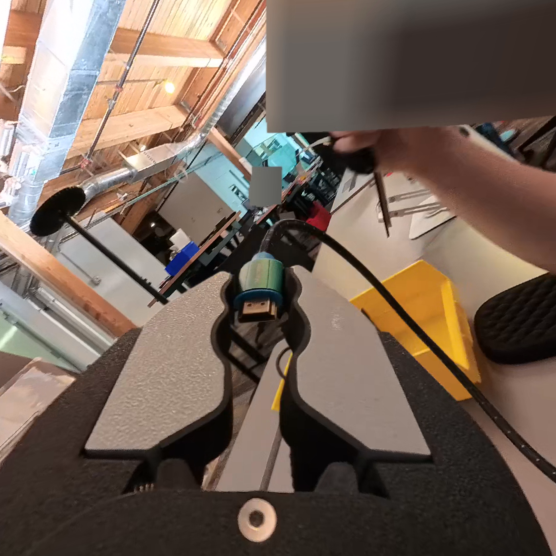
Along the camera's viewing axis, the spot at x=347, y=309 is 0.10 meters out.
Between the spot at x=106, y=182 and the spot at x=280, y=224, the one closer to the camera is the spot at x=280, y=224.
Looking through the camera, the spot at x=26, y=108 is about 2.47 meters away.
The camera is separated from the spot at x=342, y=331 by 0.09 meters.
